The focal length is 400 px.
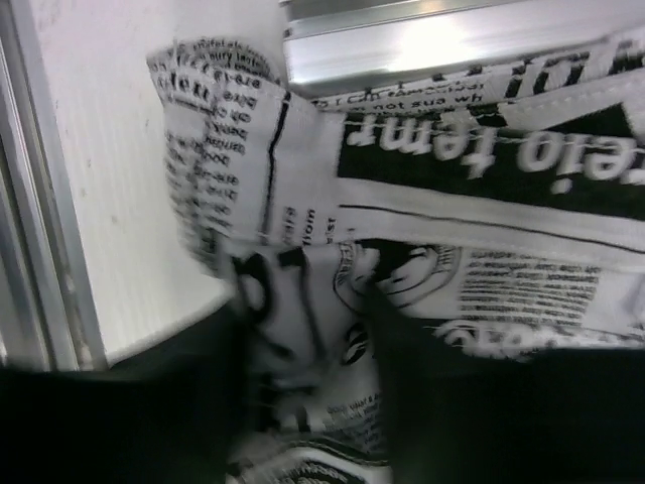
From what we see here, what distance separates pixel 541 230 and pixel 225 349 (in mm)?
97

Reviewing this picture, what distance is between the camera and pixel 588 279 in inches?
4.71

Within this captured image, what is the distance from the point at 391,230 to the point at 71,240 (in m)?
0.132

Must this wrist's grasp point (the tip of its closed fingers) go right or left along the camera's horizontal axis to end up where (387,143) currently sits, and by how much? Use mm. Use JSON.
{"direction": "right", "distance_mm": 24}

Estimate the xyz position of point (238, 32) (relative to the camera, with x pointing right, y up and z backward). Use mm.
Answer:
(-31, 78, -142)

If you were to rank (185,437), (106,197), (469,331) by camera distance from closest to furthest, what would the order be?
(185,437) < (469,331) < (106,197)

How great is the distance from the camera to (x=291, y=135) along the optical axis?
11.7 centimetres

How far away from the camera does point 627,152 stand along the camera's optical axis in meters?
0.108

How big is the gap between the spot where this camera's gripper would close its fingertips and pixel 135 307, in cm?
7.7

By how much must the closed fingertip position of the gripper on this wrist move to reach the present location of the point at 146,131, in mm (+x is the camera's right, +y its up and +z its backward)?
(-63, 61, -2)

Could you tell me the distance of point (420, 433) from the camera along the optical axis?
56 mm

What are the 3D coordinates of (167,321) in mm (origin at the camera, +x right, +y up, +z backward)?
(-66, -31, -166)

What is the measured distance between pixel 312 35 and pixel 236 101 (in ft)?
0.093

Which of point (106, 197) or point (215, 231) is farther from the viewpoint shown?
point (106, 197)

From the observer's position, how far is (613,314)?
0.121 meters

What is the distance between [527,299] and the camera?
12.6 centimetres

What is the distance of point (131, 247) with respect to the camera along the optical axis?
0.161 meters

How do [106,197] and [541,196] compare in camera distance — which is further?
[106,197]

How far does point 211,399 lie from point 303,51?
3.58 inches

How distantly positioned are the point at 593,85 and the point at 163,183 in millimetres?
149

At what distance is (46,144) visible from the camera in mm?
156

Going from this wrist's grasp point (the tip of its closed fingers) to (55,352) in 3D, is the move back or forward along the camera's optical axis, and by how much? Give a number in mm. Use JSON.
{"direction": "forward", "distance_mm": 23}

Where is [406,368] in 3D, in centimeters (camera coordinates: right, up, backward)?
(1.4, -2.1, -6.9)

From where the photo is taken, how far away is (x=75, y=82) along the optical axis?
0.493 feet

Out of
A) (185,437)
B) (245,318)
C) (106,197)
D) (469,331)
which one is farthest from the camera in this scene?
(106,197)

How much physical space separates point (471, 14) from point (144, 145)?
0.122 m

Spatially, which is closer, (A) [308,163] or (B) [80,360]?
(A) [308,163]
